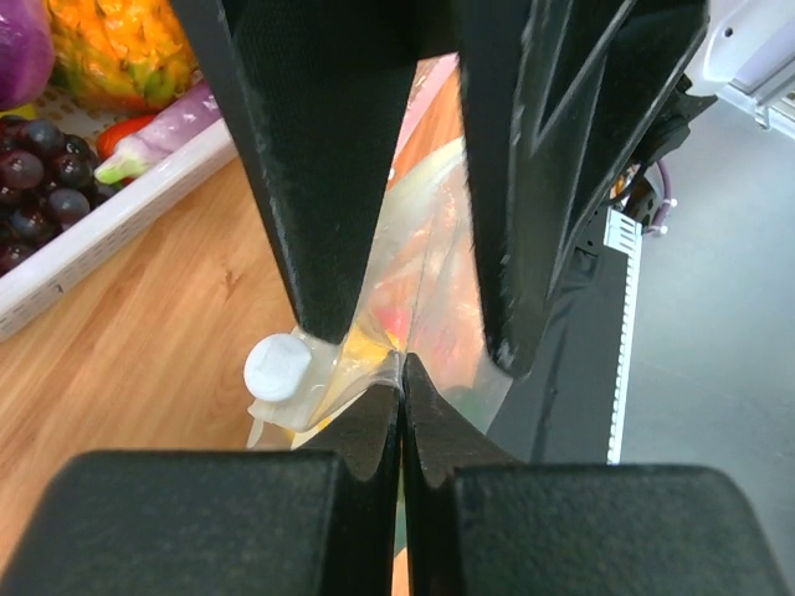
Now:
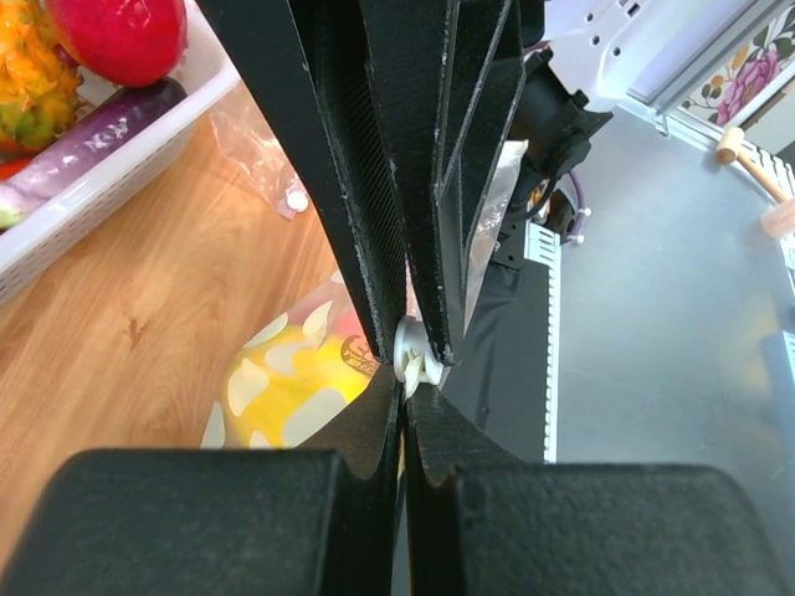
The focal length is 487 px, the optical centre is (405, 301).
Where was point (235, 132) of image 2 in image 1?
hidden
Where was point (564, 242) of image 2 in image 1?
[646, 232]
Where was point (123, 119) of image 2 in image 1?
hidden
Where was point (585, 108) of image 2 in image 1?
[687, 92]
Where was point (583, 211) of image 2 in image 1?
[668, 202]
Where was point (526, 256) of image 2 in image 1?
[605, 243]
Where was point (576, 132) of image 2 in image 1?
[675, 117]
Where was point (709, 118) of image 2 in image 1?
out of view
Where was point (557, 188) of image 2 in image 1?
[644, 175]
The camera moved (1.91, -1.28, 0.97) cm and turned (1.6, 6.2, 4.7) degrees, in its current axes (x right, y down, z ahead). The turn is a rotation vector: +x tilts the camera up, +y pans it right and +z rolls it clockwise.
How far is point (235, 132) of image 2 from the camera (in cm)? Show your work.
Match in image 1: hidden, so can't triangulate
Estimated depth: about 40.4 cm
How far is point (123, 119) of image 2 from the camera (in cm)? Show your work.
Match in image 1: hidden, so can't triangulate
Estimated depth: about 31.3 cm
